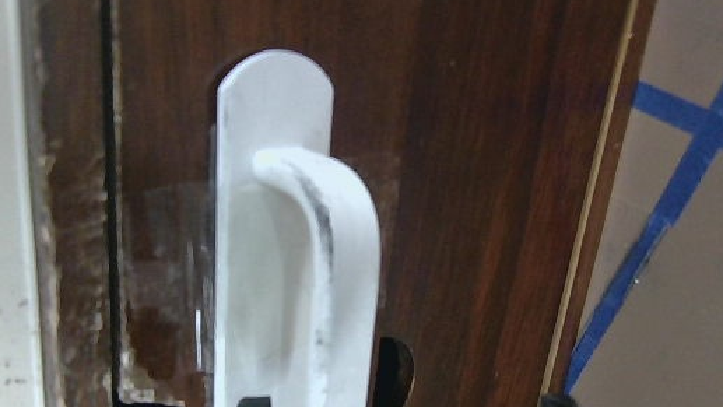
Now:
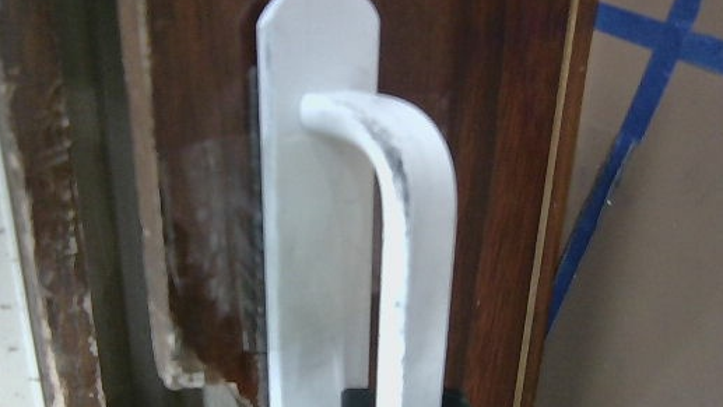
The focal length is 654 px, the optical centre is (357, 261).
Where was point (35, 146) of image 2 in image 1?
[69, 219]
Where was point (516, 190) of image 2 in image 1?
[544, 264]
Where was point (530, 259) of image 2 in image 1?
[551, 332]
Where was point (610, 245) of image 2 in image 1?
[634, 325]
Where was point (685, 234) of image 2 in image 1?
[715, 323]
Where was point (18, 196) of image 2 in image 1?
[47, 270]
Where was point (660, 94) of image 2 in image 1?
[698, 180]
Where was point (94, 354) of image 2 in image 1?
out of view
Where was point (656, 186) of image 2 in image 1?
[687, 272]
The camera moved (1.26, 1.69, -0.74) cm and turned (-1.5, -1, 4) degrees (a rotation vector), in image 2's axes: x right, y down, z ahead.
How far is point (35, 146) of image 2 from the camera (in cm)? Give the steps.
Match in image 1: (69, 219)
Lens distortion: small
With the camera's turn undone = (69, 219) rotated by (1.5, 1, -4) degrees = (79, 222)
Disparity in y = 222 - 146 = 76 px
Pixels from centre = 222 - 261 = -39 px
Depth = (focal length × move down - pixels from centre × move ahead) / disparity = (654 × 1.69 - (-39) × (-0.74)) / 76 = (1105.26 - 28.86) / 76 = 1076.4 / 76 = 14.2 cm
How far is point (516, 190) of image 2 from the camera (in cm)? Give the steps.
Match in image 1: (544, 264)
Lens distortion: small
With the camera's turn undone = (544, 264) rotated by (1.5, 1, -4) degrees = (556, 233)
Disparity in y = 233 - 190 = 43 px
Pixels from centre = 233 - 261 = -28 px
Depth = (focal length × move down - pixels from centre × move ahead) / disparity = (654 × 1.69 - (-28) × (-0.74)) / 43 = (1105.26 - 20.72) / 43 = 1084.54 / 43 = 25.2 cm
